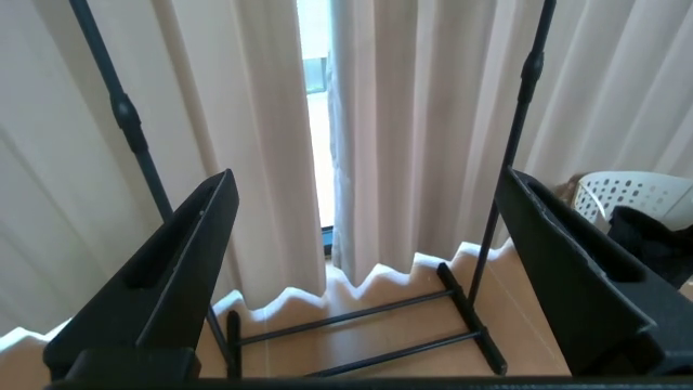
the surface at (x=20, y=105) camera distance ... 0.715 meters
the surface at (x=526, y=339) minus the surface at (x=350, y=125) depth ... 0.227 meters
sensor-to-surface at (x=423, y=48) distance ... 0.802 meters
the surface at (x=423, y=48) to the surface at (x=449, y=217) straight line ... 0.581 meters
